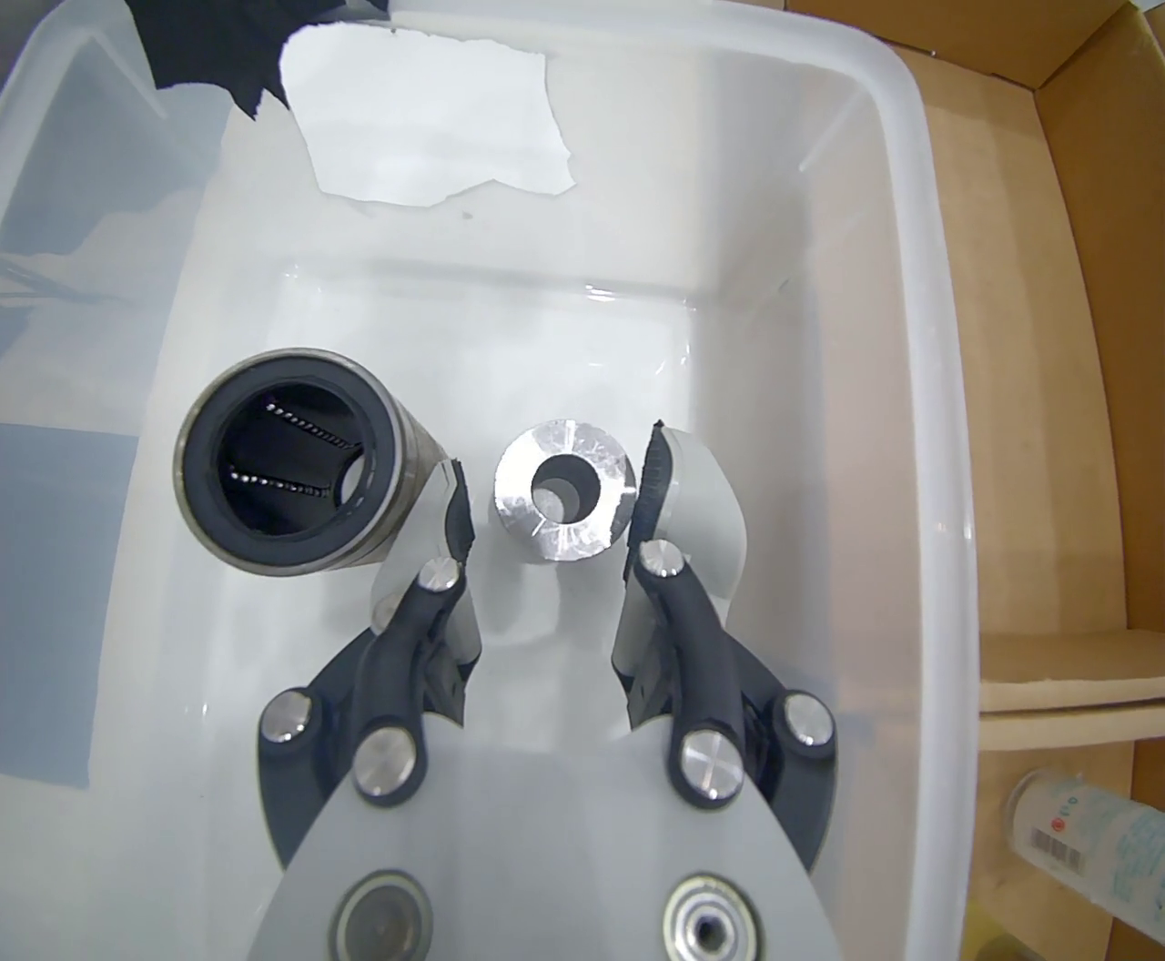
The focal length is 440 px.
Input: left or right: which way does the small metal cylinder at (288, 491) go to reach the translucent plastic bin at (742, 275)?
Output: right
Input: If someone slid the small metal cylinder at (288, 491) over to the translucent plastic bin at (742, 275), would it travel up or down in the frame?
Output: up
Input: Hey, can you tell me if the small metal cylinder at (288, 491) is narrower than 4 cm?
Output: no
